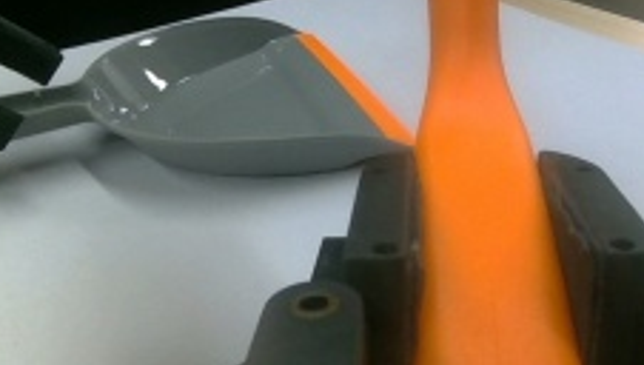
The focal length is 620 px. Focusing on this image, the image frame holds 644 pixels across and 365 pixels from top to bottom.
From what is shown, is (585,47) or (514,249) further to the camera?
(585,47)

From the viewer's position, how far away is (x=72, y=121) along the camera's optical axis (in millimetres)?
343

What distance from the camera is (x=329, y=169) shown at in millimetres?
311

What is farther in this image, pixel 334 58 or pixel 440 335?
pixel 334 58

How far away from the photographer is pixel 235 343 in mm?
227

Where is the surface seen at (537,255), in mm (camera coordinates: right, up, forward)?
(29, -10, 80)

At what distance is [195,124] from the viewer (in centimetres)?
36.5

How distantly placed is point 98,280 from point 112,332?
3.2 cm

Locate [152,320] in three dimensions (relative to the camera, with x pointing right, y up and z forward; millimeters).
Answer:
(-61, -51, 242)

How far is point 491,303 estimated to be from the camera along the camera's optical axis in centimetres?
7.6

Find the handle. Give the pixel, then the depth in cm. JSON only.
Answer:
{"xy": [488, 297], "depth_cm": 7.7}

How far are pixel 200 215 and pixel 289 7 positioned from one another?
0.29 metres

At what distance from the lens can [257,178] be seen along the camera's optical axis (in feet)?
1.03

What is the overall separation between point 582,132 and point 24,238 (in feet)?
0.90

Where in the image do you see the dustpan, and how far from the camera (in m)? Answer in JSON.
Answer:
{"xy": [232, 106], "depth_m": 0.380}

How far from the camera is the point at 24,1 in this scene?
2.362 ft

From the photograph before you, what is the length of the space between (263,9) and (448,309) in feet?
1.59

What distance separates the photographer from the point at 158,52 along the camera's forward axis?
1.362 ft

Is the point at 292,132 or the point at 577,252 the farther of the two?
the point at 292,132
